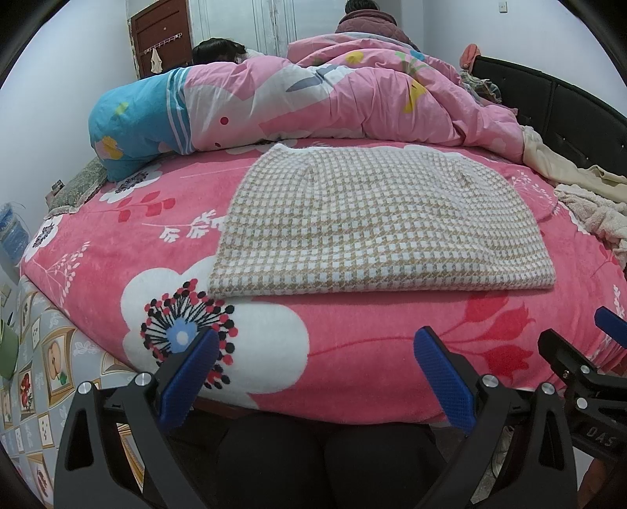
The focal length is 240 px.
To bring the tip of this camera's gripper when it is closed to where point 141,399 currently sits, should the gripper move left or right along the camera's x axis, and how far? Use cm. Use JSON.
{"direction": "left", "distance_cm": 5.2}

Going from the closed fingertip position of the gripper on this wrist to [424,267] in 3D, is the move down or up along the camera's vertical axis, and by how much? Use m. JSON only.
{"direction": "up", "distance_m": 0.031}

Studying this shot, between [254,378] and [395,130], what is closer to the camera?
[254,378]

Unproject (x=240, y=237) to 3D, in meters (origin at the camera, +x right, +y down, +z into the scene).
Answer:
(-0.085, -0.030, 0.273)

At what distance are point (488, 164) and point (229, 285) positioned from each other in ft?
2.067

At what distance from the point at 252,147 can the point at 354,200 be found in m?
0.420

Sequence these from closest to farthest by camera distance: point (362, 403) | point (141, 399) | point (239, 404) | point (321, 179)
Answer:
point (141, 399), point (362, 403), point (239, 404), point (321, 179)

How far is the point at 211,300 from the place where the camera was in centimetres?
24.6

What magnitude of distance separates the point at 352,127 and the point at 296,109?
14.5 centimetres

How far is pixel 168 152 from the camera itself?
59.7 cm

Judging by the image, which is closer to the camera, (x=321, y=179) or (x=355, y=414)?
(x=355, y=414)

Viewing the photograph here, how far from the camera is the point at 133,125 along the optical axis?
1.439 ft

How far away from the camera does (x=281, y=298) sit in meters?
0.241

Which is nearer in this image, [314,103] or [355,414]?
[355,414]

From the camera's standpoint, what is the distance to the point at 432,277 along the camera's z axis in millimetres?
215

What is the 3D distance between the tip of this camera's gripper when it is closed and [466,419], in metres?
0.093

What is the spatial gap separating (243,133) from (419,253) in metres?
0.506

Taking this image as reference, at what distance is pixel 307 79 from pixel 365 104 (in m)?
0.151

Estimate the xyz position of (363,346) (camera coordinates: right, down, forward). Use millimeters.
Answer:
(46, 75, 207)

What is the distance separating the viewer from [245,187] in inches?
12.09

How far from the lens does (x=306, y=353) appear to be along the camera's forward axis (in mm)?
210

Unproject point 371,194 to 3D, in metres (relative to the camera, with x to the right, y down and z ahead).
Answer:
(0.070, -0.084, 0.280)

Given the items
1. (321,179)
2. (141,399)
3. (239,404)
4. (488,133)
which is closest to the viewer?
(141,399)

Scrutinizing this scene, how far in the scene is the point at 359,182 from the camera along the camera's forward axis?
0.991 ft

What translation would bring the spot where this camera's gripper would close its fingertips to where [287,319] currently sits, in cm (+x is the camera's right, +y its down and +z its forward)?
(-2.5, 1.9, 9.7)

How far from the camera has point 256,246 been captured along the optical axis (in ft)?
0.885

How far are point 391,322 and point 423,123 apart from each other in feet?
1.733
